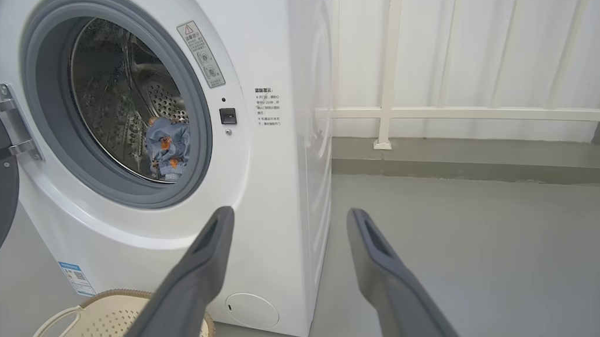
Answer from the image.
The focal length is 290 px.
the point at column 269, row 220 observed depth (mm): 415
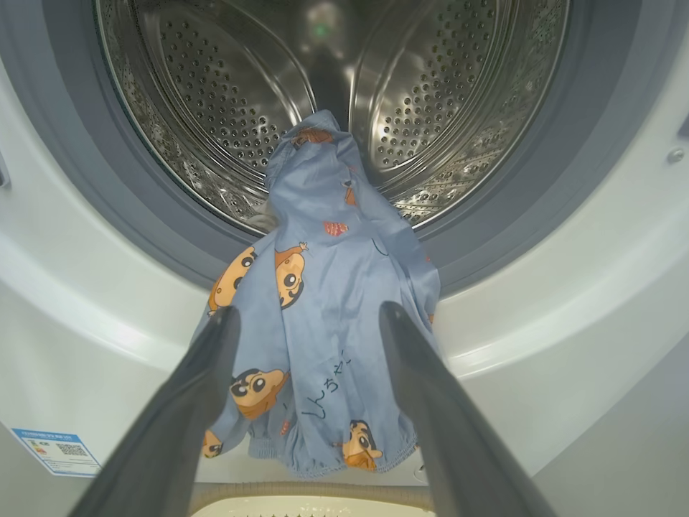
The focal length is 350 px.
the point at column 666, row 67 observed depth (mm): 171
